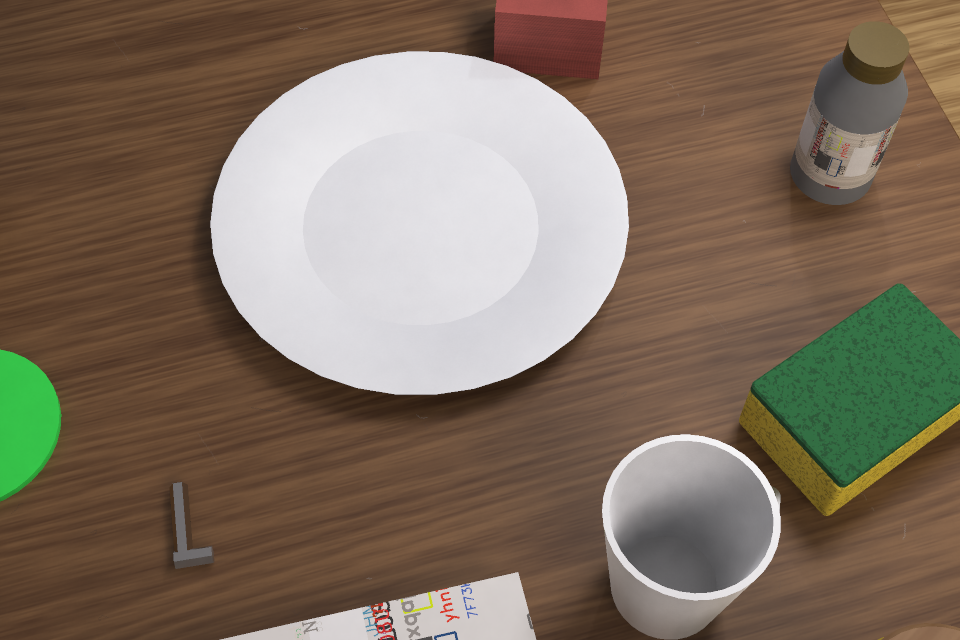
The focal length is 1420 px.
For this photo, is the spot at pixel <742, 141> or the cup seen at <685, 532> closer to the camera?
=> The cup seen at <685, 532>.
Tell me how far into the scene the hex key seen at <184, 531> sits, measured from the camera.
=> 0.670m.
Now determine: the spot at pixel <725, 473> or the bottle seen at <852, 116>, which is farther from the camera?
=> The bottle seen at <852, 116>.
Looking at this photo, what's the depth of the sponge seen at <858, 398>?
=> 0.674m.
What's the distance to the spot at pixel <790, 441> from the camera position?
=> 0.673m.
